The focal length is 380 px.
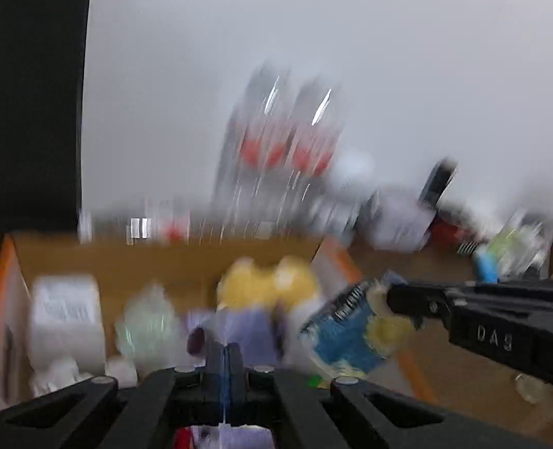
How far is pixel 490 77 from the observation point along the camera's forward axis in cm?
55.4

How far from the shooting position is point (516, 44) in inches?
20.71

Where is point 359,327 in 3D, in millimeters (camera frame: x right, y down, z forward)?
(43, 51, 185)

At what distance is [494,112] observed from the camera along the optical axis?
0.61 meters

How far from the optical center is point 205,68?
409 mm

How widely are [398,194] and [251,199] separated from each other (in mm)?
267

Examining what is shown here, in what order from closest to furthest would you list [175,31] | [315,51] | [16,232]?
[16,232]
[175,31]
[315,51]

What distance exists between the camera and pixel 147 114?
1.364 ft

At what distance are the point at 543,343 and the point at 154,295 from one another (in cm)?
27.5

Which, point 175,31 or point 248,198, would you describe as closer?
point 175,31

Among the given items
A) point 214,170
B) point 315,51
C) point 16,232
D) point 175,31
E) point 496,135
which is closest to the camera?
point 16,232

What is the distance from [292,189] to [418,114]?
0.826 feet

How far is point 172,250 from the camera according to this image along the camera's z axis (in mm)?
349

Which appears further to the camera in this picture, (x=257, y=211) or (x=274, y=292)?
(x=257, y=211)

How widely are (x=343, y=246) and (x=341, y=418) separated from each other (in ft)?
1.56

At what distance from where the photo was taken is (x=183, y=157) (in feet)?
1.54

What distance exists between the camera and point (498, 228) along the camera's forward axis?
0.72 m

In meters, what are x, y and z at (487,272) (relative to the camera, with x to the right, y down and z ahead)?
(0.373, 0.075, 0.598)

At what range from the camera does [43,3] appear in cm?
21.8

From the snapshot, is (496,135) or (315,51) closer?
(315,51)

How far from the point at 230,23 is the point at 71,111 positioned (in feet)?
0.69

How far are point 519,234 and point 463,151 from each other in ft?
0.60

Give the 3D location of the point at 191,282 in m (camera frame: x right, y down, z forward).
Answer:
(-0.085, 0.058, 0.378)
